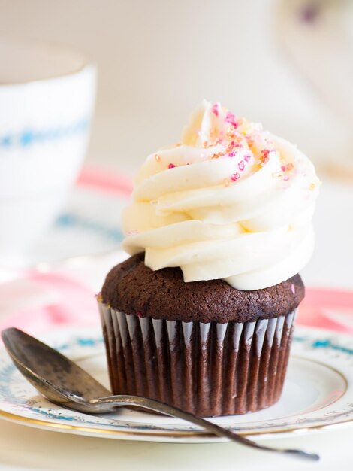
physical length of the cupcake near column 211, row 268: 0.09 metres
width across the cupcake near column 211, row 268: 0.06 metres
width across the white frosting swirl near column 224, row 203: 0.06 metres
